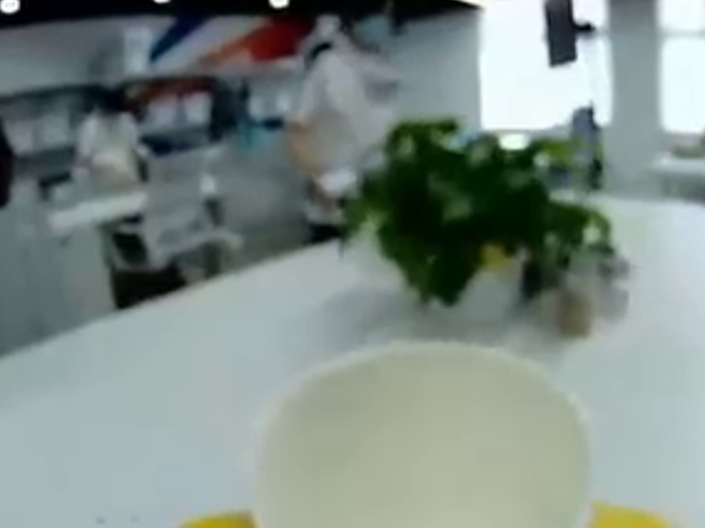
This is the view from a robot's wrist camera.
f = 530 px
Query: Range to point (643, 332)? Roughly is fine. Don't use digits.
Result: Sixty-nine centimetres
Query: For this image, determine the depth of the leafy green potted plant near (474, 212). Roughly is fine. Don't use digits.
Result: Sixty-seven centimetres
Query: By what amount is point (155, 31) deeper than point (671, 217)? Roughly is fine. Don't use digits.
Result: Three hundred thirty-eight centimetres
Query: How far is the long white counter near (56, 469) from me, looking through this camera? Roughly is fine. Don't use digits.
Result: Fifty centimetres
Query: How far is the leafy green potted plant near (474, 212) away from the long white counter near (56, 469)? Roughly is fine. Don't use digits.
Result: Sixty centimetres
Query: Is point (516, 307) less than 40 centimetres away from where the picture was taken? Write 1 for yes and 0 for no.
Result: 0
